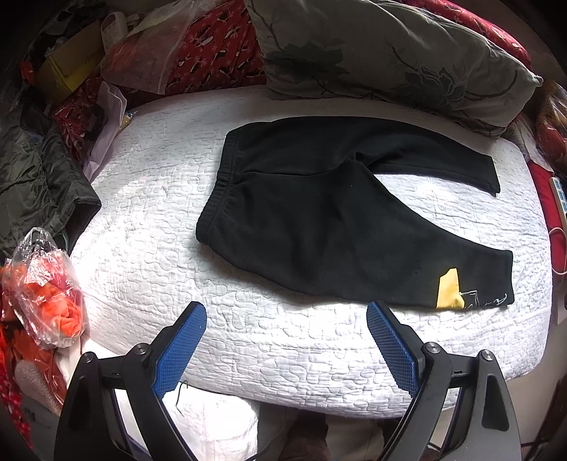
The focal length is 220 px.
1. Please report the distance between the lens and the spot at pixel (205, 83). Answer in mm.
About 507 millimeters
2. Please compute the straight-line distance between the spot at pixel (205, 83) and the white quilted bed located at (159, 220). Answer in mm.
About 450 millimeters
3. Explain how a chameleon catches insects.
A chameleon catches insects by shooting out its long, sticky tongue.
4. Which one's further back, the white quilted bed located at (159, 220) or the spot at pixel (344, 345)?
The white quilted bed located at (159, 220)
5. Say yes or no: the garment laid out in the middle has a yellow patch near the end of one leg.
Yes, it does.
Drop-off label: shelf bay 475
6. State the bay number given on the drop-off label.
Bay 475
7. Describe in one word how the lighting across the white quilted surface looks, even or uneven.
Uneven
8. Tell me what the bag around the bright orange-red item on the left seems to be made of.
It seems to be made of clear plastic.
